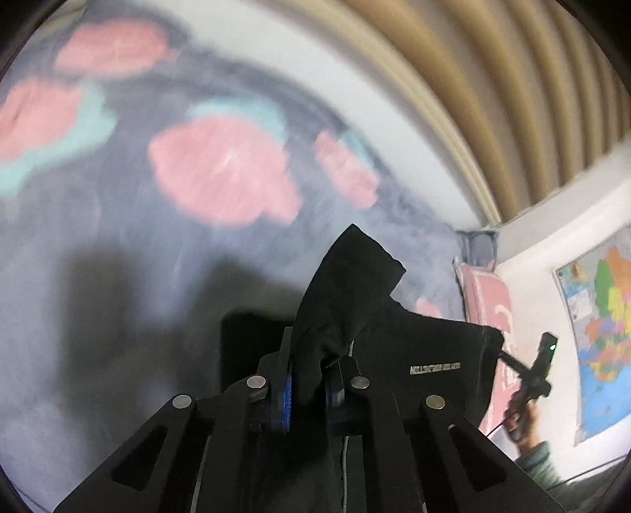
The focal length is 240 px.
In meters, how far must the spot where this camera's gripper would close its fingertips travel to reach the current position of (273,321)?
0.148

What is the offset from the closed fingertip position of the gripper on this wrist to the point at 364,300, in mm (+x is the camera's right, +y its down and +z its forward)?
(32, -16, 9)

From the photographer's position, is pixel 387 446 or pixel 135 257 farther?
pixel 135 257

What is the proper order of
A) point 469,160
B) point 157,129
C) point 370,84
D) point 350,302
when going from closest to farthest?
point 350,302, point 157,129, point 370,84, point 469,160

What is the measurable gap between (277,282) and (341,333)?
0.184 meters

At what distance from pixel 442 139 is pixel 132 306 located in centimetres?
80.0

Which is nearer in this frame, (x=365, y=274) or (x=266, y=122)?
(x=365, y=274)

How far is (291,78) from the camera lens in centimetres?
48.0

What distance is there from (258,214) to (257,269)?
82 millimetres

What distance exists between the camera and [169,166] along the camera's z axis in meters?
0.250

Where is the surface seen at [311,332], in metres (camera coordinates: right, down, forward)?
(0.000, 0.031, 0.116)

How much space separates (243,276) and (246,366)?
100mm

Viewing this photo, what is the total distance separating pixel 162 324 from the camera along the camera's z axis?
0.188 meters

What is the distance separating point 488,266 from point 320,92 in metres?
0.958

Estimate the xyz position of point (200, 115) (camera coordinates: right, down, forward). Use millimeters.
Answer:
(-180, -250, 311)

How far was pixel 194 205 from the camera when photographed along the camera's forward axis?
0.847 ft

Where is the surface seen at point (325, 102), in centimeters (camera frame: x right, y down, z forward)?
(4.1, -44.2, 54.1)

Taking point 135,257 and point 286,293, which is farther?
point 286,293

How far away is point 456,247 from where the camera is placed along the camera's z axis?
908 millimetres

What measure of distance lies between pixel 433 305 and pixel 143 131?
745mm

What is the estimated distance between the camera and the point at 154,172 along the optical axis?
234 mm

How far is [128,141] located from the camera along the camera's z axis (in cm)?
21.9

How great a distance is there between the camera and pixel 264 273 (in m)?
0.292

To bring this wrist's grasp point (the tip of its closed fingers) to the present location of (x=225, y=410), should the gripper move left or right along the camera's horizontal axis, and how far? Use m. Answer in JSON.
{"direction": "left", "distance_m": 0.025}

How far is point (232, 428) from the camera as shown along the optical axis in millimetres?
52

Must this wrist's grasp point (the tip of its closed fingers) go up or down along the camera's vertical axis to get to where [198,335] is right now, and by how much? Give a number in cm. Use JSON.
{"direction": "down", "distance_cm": 2.8}

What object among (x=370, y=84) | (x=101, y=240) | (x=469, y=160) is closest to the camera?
(x=101, y=240)
